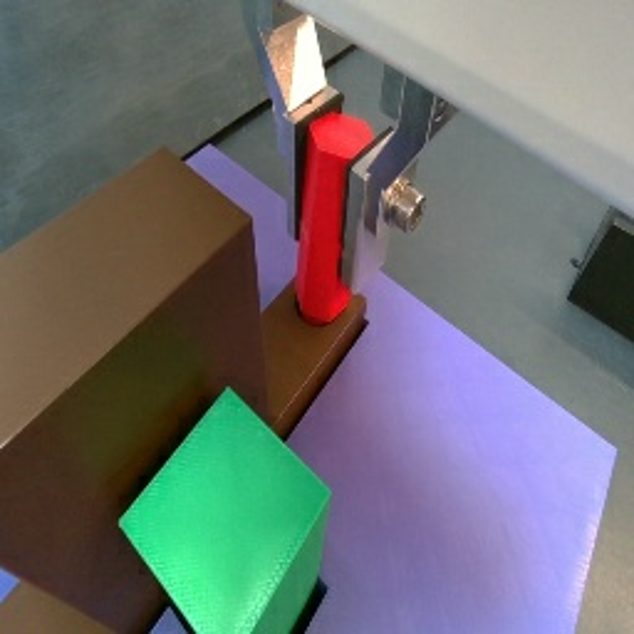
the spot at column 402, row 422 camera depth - 14.8 centimeters
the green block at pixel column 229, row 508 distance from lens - 7.6 centimeters
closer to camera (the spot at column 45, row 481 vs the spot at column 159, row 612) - the spot at column 45, row 481
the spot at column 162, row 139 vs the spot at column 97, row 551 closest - the spot at column 97, row 551
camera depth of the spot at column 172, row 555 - 7.2 centimeters
